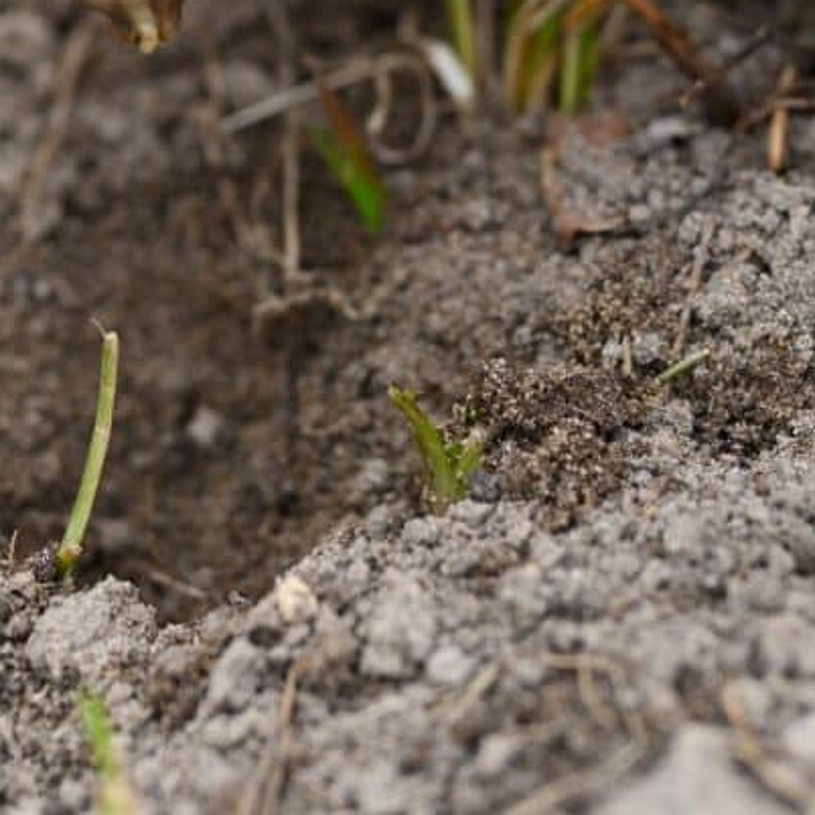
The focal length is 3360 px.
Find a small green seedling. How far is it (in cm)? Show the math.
Position in the image: (92, 463)
Opposite edges: (65, 580), (116, 335)
Size in pixels = √((116 − 65)² + (580 − 335)²) = 250 px
Real size ≈ 3.3 cm
Depth = focal length × real size ÷ size in pixels = 3360 × 3.3 ÷ 250 = 44.4 cm
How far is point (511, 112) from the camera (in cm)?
52.3
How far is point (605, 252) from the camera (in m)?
0.477
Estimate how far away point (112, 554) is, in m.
0.480
